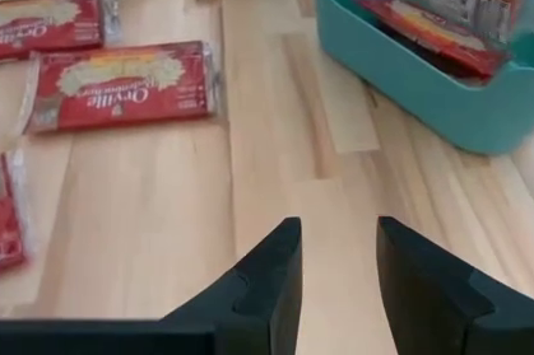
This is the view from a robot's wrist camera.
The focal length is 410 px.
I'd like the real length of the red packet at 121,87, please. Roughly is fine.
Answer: My estimate is 18 cm.
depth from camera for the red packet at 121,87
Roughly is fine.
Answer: About 39 cm from the camera.
